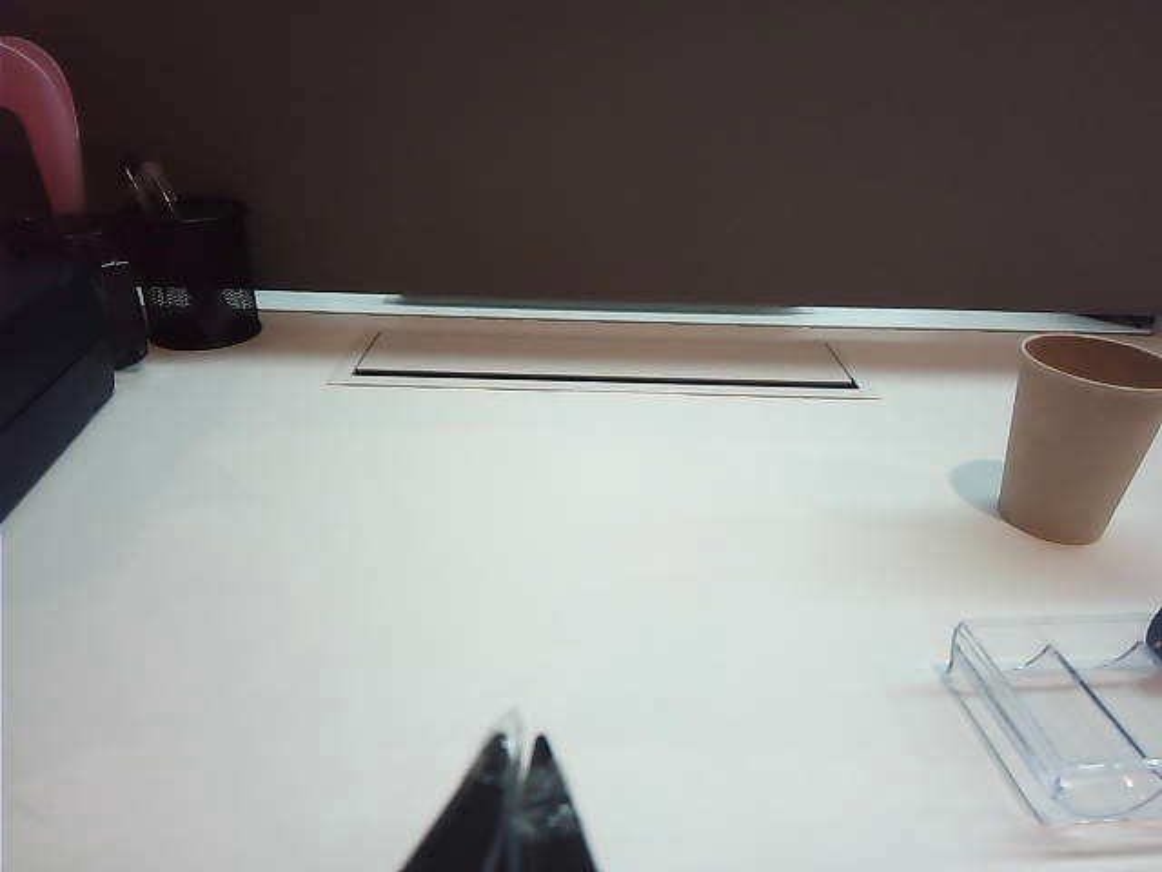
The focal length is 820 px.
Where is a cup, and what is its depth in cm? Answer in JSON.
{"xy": [1081, 436], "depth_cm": 39.2}
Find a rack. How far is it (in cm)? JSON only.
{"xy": [1063, 714], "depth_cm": 31.6}
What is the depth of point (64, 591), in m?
0.366
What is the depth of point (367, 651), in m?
0.337
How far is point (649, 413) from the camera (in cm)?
55.0
